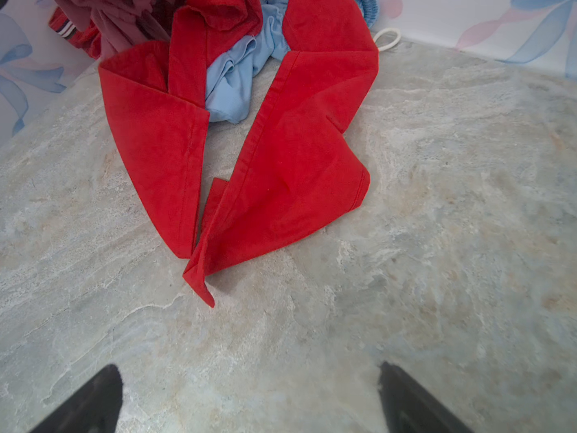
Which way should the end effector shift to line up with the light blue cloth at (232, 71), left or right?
left

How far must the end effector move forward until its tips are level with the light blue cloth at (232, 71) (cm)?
38.1 cm

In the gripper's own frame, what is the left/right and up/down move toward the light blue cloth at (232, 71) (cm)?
2.3 cm left, 9.2 cm up

